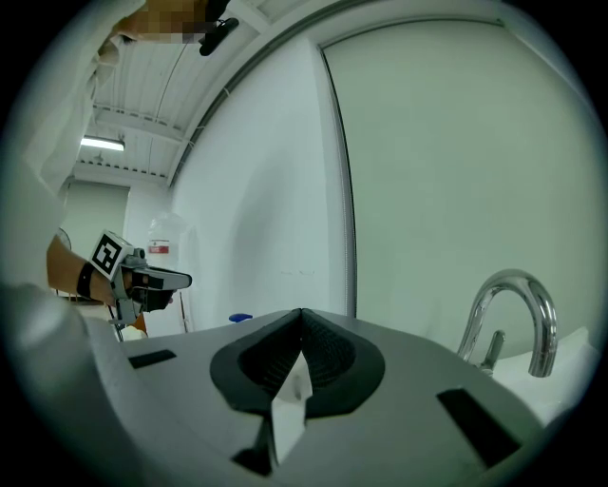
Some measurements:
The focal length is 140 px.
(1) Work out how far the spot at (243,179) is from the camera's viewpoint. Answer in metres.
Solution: 0.552
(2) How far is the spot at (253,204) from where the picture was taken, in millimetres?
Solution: 494
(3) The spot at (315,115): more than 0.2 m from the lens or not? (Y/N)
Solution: Y.
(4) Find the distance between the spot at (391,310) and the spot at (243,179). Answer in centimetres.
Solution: 70.8
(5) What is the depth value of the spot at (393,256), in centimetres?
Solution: 35.7
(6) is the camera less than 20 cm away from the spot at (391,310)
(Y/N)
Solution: N.
